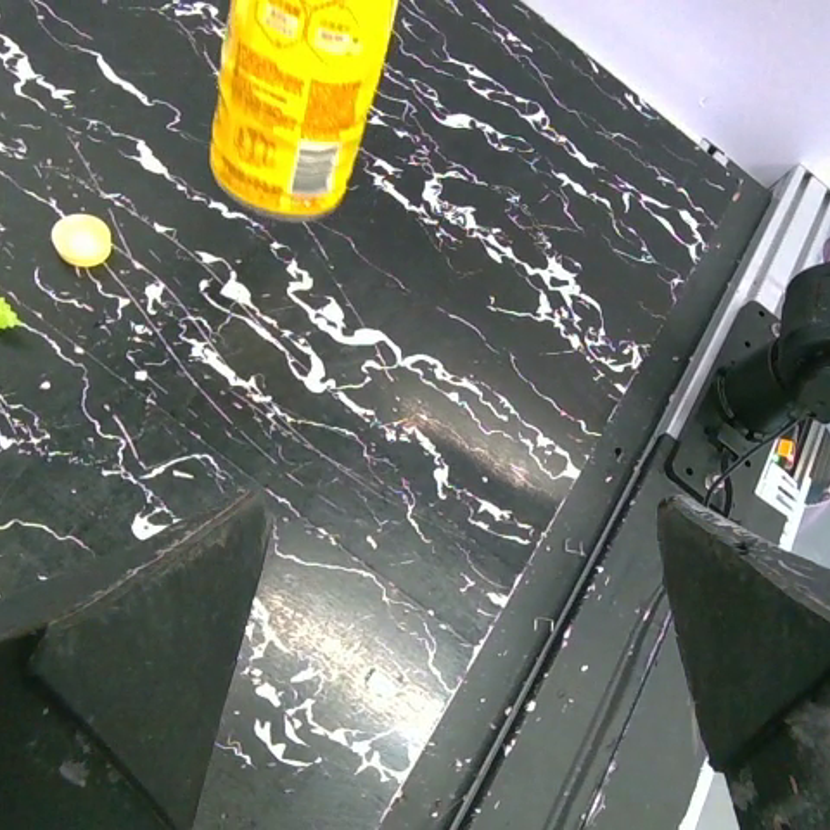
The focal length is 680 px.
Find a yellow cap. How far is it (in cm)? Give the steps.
Location: (80, 237)
Edges: (81, 215), (81, 265)
Size in the image = 265 - 215 = 50 px
True size ≈ 3.0 cm
Depth = focal length × true size / size in the image = 680 × 3.0 / 50 = 40.8 cm
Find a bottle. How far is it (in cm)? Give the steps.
Location: (303, 61)
Edges: (219, 87), (367, 114)
Size in the image = √((367 - 219)² + (114 - 87)²) = 150 px
True size ≈ 6.6 cm
Depth = focal length × true size / size in the image = 680 × 6.6 / 150 = 29.9 cm
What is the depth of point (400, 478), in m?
0.426
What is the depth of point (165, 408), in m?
0.391
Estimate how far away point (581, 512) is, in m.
0.468
